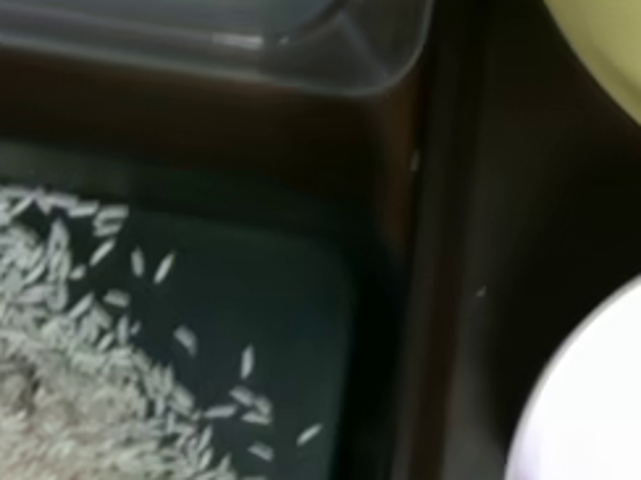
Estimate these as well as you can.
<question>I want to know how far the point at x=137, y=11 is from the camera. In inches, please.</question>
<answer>8.7</answer>
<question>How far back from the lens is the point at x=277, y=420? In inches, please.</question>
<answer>8.8</answer>
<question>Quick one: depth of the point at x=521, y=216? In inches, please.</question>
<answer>8.8</answer>
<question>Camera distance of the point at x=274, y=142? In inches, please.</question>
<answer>8.8</answer>
